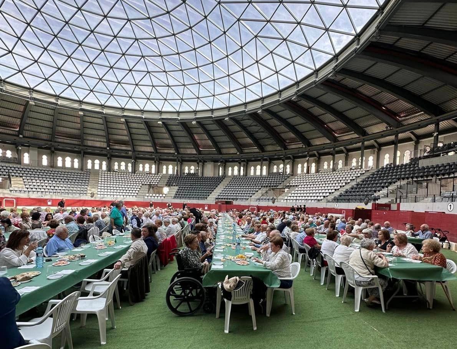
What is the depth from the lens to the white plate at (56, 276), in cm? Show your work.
Opposite edges: (47, 278), (63, 274)
Actual size across the line of sight ≈ 35.8 cm
Size in pixels = √((63 - 47)² + (278 - 274)²) = 16 px
Focal length ≈ 270 px
Depth = focal length · actual size / size in pixels = 270 · 35.8 / 16 = 604.1 cm
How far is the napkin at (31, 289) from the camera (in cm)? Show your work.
Opposite edges: (19, 289), (40, 286)
Actual size across the line of sight ≈ 37.7 cm
Size in pixels = √((40 - 19)² + (289 - 286)²) = 21 px
Depth = focal length · actual size / size in pixels = 270 · 37.7 / 21 = 484.7 cm
